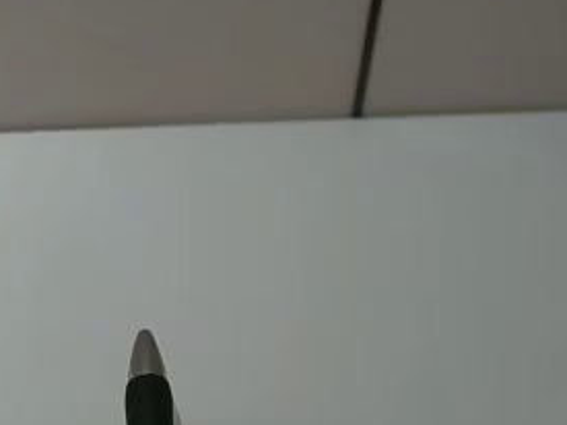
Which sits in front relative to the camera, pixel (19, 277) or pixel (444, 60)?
Between pixel (444, 60) and pixel (19, 277), the nearer to the camera turns out to be pixel (19, 277).
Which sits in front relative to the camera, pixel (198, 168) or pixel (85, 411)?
Between pixel (85, 411) and pixel (198, 168), the nearer to the camera turns out to be pixel (85, 411).
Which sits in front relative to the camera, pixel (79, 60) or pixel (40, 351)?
Between pixel (40, 351) and pixel (79, 60), the nearer to the camera turns out to be pixel (40, 351).
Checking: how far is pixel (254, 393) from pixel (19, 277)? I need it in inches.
A string stretched from pixel (254, 393) to pixel (19, 277) would measure 3.5 inches.
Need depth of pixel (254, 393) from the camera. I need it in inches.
The z-distance from the camera to pixel (254, 393) is 9.3 inches.
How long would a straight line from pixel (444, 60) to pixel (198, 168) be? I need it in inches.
The actual distance between pixel (444, 60) and pixel (198, 168) is close to 3.8 inches.
